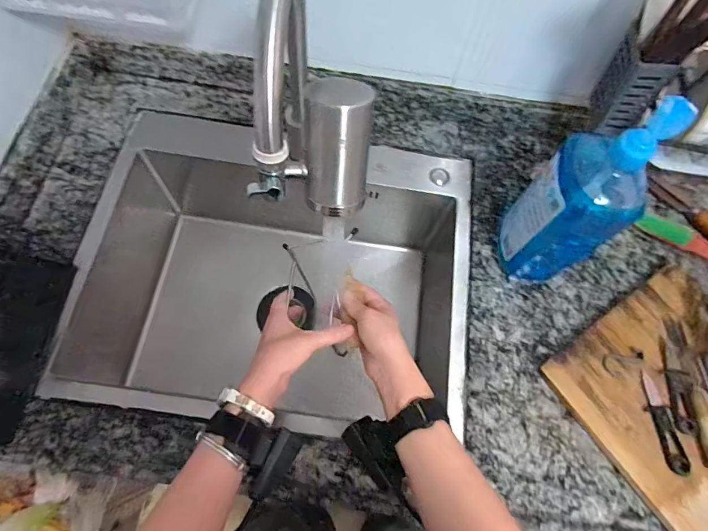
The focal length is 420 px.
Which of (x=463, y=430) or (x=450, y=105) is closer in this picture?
(x=463, y=430)

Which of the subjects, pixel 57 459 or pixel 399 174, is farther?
pixel 399 174

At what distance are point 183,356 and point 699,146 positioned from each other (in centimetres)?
84.4

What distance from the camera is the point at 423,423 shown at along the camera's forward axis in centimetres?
39.2

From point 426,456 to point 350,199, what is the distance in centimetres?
24.8

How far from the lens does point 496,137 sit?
27.53 inches

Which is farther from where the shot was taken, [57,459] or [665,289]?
[665,289]

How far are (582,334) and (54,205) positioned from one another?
0.775m

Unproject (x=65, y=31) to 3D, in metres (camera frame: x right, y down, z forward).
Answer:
(-0.444, -0.361, 0.649)

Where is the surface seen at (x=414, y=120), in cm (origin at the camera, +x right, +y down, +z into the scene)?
(10.0, -24.0, 69.6)

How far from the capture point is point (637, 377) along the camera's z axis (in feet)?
1.788

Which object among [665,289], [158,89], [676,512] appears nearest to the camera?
[676,512]

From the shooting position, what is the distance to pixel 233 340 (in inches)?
31.52

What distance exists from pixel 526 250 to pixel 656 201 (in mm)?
294

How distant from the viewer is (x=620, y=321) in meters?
0.578

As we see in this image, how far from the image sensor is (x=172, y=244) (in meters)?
0.780

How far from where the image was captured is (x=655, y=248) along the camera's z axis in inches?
24.80

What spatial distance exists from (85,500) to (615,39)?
0.885 meters

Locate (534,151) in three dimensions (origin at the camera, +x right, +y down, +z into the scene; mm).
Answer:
(300, -189, 699)

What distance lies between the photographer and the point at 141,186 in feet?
2.170

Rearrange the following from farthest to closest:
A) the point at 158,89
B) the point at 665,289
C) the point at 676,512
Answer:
the point at 158,89 > the point at 665,289 > the point at 676,512

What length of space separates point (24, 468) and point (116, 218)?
34.8 cm

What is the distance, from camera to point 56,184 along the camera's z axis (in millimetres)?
631
